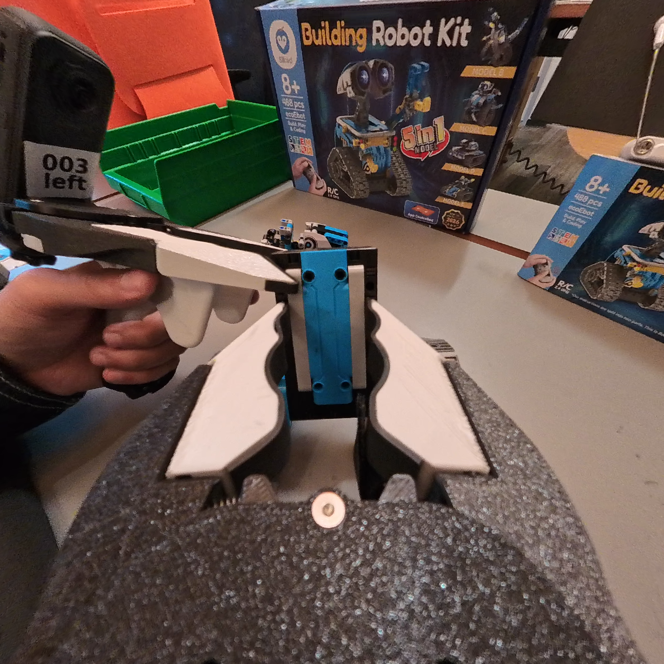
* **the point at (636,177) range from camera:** 9.2 in
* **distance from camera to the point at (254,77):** 36.4 in
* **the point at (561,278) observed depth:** 12.0 in
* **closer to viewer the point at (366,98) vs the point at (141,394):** The point at (141,394)
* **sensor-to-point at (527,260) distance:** 12.8 in
